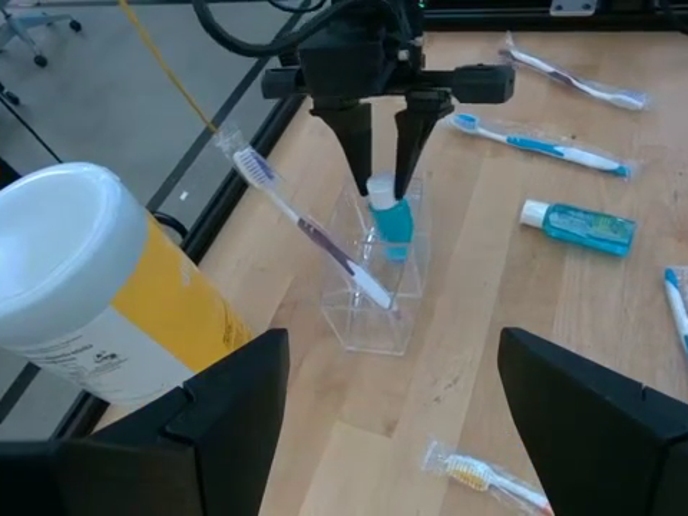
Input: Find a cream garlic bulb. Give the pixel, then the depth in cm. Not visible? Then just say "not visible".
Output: not visible
Input: So how far away from us is the purple toothbrush at (306, 225) in this picture (cm)? Tell me briefly. Not visible? Then just say "not visible".
Output: Maybe 35.3 cm.
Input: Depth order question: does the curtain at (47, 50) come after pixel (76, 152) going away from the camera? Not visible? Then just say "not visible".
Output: not visible
Input: Where in the image do you see a teal tube, and how far from the camera (in cm)? Not visible? Then just say "not visible".
Output: (392, 225), 38.7 cm
